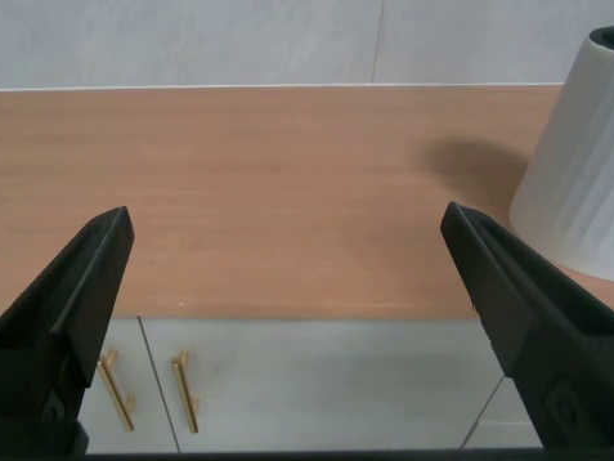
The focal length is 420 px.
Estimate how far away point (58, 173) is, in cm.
58.6
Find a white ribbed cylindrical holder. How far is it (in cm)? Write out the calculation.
Position in the image: (590, 214)
Endpoints: (590, 35), (590, 274)
Apparent span = 274 - 35 = 239 px
Real span ~ 22.5 cm
Distance = focal length * real span / apparent span = 420 * 22.5 / 239 = 39.5 cm
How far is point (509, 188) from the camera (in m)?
0.54
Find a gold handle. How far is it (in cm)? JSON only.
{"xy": [180, 359], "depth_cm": 44.6}
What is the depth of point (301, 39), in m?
0.81
